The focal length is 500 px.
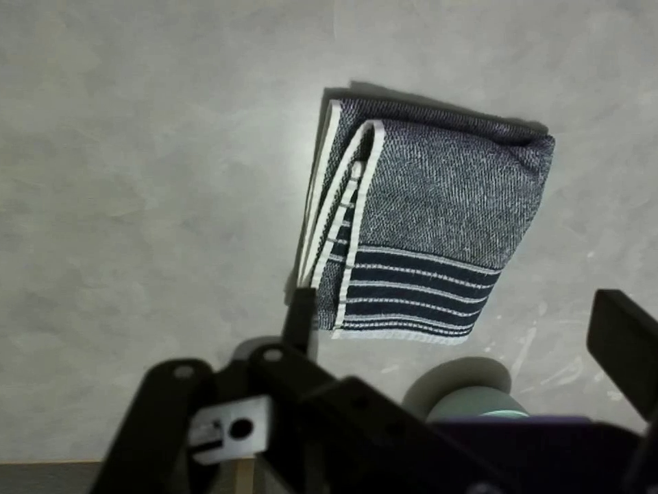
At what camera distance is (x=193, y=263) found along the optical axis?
19.91 inches

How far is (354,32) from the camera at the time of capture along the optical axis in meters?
0.408

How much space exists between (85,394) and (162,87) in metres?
0.362

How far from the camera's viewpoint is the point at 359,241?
46.6 cm

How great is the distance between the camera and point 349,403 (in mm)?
91

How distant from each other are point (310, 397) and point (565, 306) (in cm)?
60.9

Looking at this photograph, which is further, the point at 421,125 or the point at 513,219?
the point at 513,219

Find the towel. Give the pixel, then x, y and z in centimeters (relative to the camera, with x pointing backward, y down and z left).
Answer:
(445, 200), at (-45.8, -4.3, -10.7)

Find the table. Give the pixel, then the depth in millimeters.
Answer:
[96, 206], 460 millimeters

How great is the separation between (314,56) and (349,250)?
0.170 meters

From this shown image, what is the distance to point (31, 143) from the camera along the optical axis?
1.388 ft

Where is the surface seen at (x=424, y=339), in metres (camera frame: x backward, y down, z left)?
(-0.554, 0.103, -0.107)

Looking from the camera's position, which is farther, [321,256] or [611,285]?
[611,285]

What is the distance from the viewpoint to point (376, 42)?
0.414 m

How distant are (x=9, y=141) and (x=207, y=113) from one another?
0.155 metres

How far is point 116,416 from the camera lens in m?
0.605

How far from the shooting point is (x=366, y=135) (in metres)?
0.419

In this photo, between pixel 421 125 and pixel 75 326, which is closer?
pixel 421 125

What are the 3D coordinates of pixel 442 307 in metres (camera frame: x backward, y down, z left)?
(-0.529, 0.065, -0.121)
